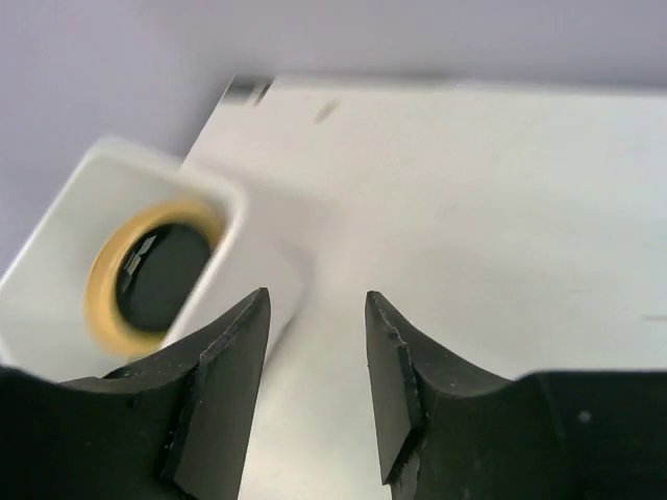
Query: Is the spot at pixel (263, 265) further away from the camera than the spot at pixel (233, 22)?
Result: no
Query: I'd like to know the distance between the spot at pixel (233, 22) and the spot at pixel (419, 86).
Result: The distance separating the spot at pixel (233, 22) and the spot at pixel (419, 86) is roughly 290 mm.
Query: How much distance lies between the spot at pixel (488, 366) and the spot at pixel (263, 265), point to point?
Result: The distance separating the spot at pixel (488, 366) and the spot at pixel (263, 265) is roughly 228 mm.
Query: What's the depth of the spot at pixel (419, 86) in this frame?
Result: The estimated depth of the spot at pixel (419, 86) from the camera is 539 mm.
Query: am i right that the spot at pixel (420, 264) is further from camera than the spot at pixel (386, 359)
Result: yes
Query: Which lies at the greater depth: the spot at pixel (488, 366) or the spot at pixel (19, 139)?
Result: In terms of distance to the camera, between the spot at pixel (488, 366) and the spot at pixel (19, 139) the larger belongs to the spot at pixel (19, 139).
